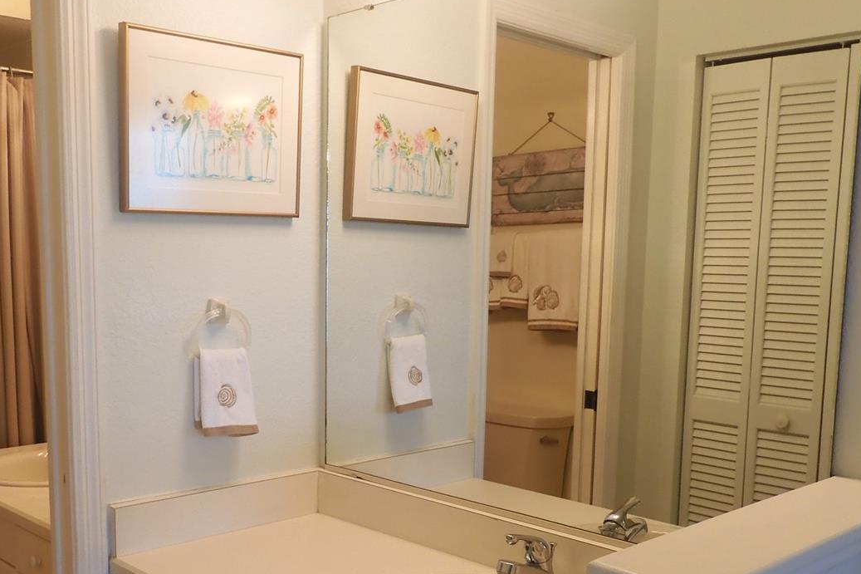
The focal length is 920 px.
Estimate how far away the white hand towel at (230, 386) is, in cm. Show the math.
Edge pixels: (225, 348), (225, 435)
True size: about 19.1 cm
Size in the image = 435 - 348 = 87 px
Distance from the camera = focal length * true size / size in the image = 920 * 19.1 / 87 = 202.0 cm
